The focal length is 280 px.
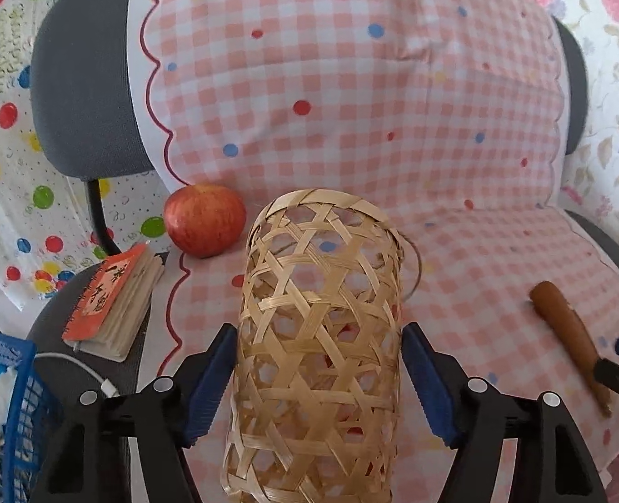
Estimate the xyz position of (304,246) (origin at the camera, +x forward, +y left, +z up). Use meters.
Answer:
(0.108, 0.002, 0.002)

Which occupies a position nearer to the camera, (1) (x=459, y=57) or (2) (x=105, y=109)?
(2) (x=105, y=109)

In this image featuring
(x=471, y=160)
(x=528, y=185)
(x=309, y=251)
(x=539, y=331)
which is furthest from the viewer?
(x=528, y=185)

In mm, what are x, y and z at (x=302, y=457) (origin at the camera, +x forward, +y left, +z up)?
(70, 3, -64)

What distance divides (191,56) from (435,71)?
0.761 ft

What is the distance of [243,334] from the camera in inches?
4.14

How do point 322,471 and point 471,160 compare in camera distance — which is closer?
point 322,471

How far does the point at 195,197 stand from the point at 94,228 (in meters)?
0.161

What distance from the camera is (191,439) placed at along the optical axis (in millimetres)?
61

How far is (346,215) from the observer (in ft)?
0.404

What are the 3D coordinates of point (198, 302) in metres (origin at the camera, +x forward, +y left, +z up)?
(0.216, 0.092, -0.042)

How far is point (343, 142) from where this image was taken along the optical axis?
0.247m

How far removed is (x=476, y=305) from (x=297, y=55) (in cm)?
25.6

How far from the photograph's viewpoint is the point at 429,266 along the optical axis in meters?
0.241

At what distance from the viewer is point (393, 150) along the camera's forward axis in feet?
0.891

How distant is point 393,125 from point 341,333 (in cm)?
23.1

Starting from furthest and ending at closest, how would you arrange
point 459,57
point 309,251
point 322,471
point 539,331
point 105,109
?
point 459,57, point 105,109, point 539,331, point 309,251, point 322,471

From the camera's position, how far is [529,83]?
0.237m

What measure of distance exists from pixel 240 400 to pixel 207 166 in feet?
0.748

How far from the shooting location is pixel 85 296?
0.197 m

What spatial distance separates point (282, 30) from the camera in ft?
0.593

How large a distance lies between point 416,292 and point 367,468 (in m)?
0.157

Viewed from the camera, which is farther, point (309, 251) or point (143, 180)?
point (143, 180)
